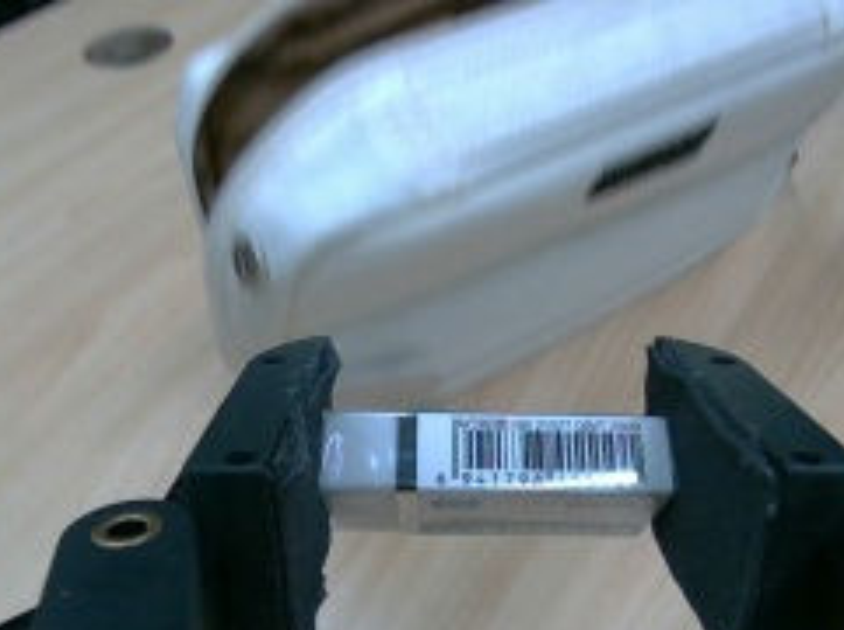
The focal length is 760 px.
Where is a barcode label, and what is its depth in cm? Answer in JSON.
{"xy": [495, 474], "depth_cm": 9.2}
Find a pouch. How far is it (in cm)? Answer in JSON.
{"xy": [523, 166], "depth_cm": 16.5}
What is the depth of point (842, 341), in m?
0.252
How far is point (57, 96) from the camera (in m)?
0.387
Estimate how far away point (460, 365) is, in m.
0.232
